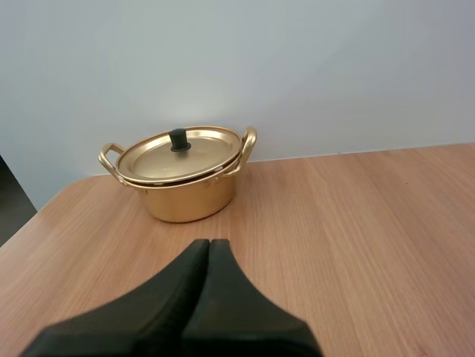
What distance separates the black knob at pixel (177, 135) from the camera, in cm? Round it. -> About 36 cm
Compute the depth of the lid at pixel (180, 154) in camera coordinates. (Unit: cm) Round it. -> About 36 cm
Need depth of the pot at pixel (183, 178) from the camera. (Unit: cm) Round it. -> About 32 cm
